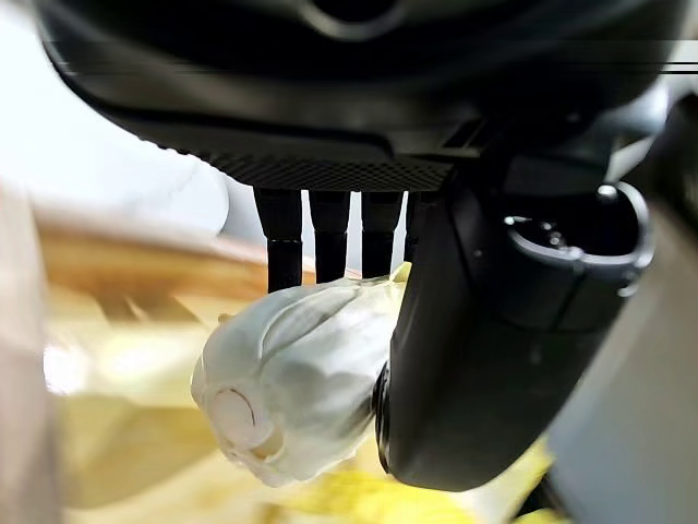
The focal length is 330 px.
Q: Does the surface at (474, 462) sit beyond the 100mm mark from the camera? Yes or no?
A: no
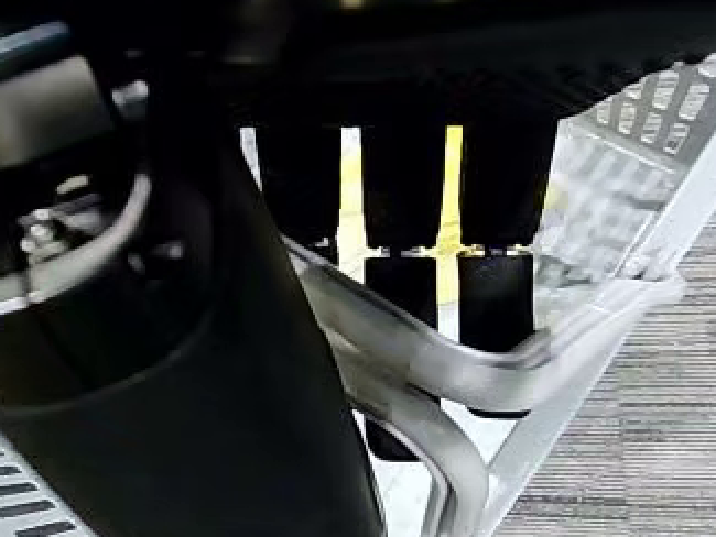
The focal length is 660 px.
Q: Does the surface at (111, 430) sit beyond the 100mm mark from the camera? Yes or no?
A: no
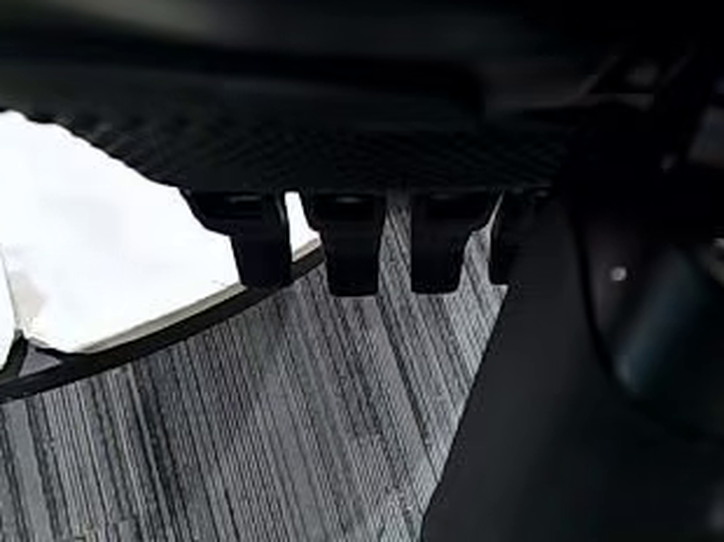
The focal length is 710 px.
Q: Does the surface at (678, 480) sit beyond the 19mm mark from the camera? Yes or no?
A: yes
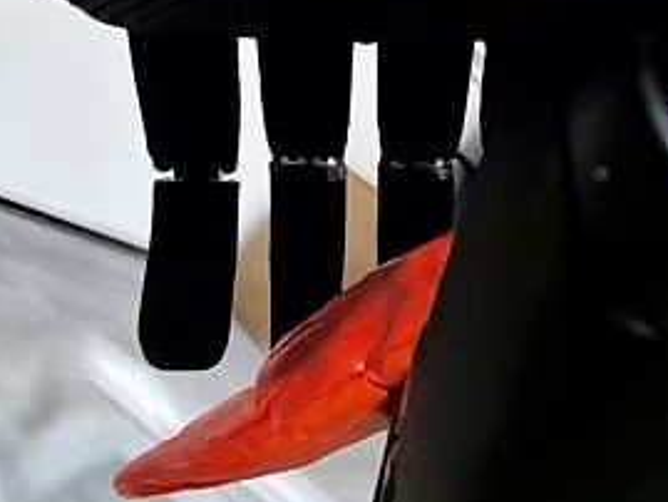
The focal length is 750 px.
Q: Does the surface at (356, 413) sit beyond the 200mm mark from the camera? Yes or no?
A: no
